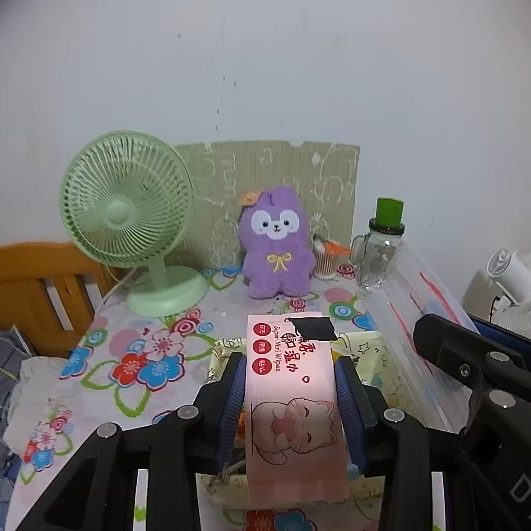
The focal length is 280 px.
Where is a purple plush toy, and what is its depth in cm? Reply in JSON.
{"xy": [279, 262], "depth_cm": 49.7}
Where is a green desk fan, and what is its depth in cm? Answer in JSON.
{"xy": [127, 189], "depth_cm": 31.1}
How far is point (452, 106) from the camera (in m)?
0.473
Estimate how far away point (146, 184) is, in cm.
32.0
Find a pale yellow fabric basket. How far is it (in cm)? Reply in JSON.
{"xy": [376, 368], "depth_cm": 30.6}
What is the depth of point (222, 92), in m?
0.436
